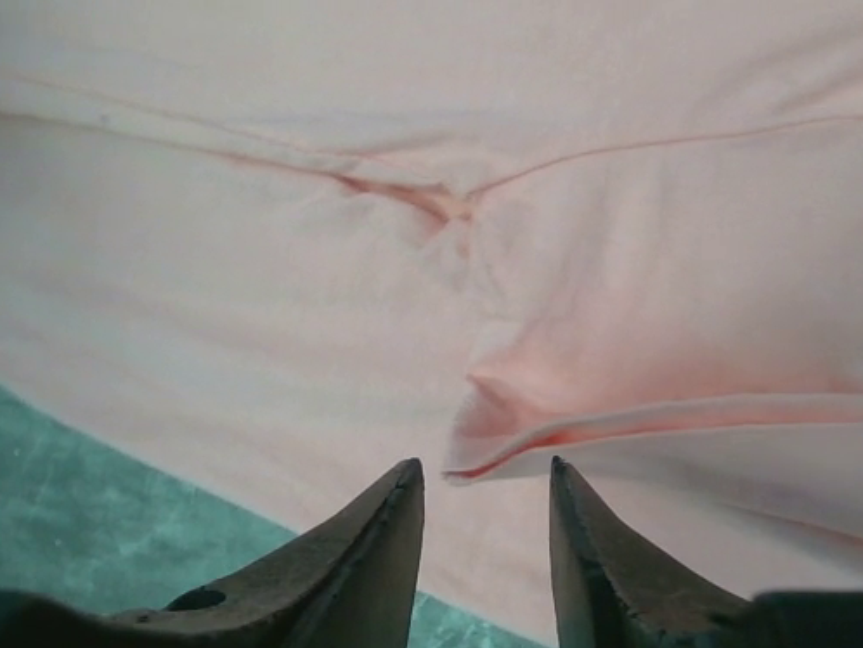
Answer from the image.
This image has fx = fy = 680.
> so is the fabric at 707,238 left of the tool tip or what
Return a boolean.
false
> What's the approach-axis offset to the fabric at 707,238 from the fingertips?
about 71mm
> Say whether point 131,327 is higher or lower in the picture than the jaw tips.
higher
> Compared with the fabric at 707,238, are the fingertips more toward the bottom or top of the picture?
bottom
